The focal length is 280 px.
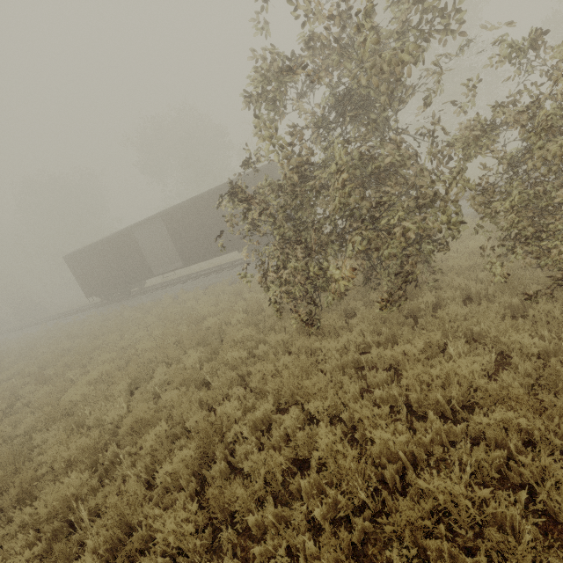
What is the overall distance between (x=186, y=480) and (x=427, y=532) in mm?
3356

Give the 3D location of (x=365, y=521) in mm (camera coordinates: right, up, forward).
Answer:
(955, -2724, 3199)

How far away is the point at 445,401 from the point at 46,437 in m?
9.10

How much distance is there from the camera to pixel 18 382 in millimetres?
11828

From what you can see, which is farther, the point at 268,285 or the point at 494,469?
the point at 268,285

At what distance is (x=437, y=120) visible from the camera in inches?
205

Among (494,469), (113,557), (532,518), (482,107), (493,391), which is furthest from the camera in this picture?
(482,107)

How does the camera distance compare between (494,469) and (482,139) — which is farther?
(482,139)

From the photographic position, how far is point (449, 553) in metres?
2.63

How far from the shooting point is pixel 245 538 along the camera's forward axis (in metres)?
3.51

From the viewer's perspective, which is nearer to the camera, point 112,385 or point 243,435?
point 243,435

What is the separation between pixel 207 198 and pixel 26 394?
38.7ft

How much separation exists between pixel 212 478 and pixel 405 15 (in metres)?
8.42

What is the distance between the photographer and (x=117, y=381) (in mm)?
8109

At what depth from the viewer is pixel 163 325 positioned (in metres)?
13.2

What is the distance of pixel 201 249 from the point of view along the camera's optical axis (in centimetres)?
1752

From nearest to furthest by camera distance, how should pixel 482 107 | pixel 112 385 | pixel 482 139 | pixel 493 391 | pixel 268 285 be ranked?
pixel 493 391, pixel 482 139, pixel 268 285, pixel 112 385, pixel 482 107

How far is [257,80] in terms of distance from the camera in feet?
19.0

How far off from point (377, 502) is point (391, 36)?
747 centimetres

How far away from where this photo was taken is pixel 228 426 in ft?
16.2

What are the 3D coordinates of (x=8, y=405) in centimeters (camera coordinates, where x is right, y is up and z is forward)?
(-963, -439, 993)

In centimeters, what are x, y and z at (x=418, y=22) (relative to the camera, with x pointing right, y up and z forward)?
(228, 431, 468)
